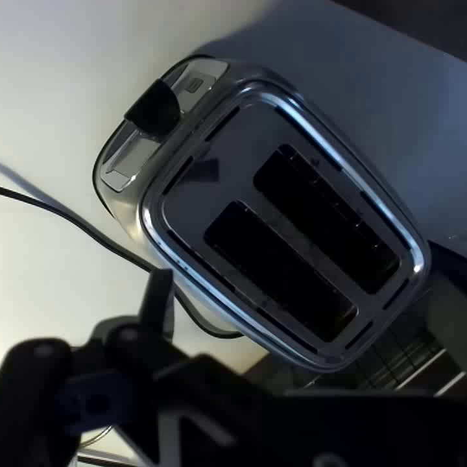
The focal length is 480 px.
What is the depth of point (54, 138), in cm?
44.3
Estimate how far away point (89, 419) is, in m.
0.114
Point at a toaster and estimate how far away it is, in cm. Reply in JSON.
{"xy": [237, 185], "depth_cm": 31.7}
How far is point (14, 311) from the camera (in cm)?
47.4
